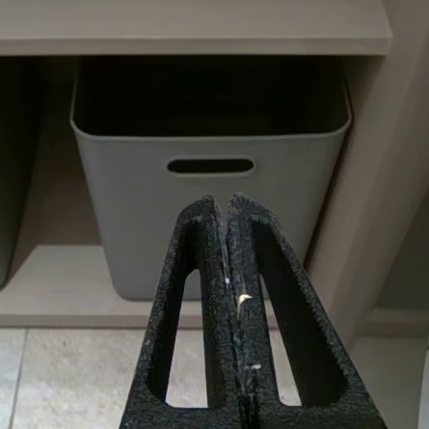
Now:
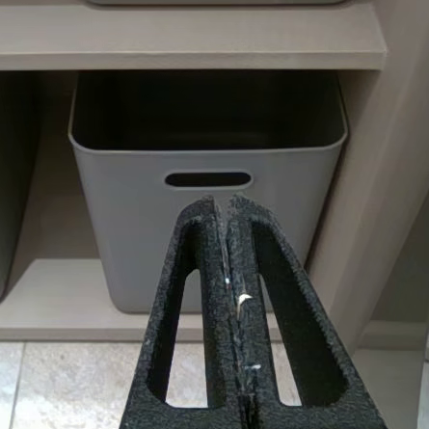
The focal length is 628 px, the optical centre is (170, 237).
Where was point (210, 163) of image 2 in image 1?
[213, 150]
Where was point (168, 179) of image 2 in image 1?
[170, 166]
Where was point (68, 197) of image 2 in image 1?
[71, 183]
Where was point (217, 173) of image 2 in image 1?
[220, 159]
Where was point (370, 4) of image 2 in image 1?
out of view
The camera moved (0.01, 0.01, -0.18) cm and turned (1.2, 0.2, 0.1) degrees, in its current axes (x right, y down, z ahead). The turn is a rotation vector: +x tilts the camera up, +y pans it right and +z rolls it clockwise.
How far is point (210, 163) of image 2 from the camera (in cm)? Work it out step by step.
Match in image 1: (213, 150)
Lens distortion: small
With the camera's turn undone = (213, 150) rotated by (-1.2, -0.2, -0.1) degrees = (211, 163)
Disparity in x = 211 - 210 = 1 px, too small to triangulate
Depth by eye ~ 57.0 cm
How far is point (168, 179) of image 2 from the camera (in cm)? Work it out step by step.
Match in image 1: (170, 166)
Lens distortion: small
With the camera's turn undone = (170, 166) rotated by (-1.2, -0.2, -0.1) degrees = (168, 179)
Disparity in x = 168 - 168 = 0 px, too small to triangulate
Depth by eye ~ 59.6 cm
